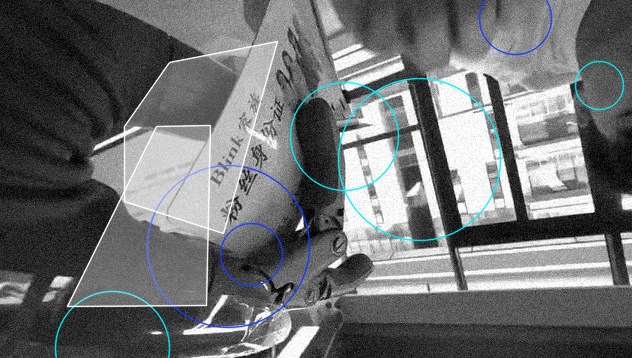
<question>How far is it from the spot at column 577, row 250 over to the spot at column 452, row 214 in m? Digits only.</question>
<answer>1.06</answer>
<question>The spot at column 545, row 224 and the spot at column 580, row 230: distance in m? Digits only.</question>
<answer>0.24</answer>
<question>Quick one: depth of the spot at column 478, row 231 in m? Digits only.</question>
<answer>3.05</answer>
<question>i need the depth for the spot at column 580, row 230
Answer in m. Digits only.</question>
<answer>2.58</answer>
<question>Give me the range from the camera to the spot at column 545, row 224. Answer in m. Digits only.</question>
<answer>2.73</answer>
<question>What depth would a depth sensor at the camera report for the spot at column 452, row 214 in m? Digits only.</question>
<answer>3.17</answer>
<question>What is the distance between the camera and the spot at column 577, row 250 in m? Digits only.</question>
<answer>2.81</answer>
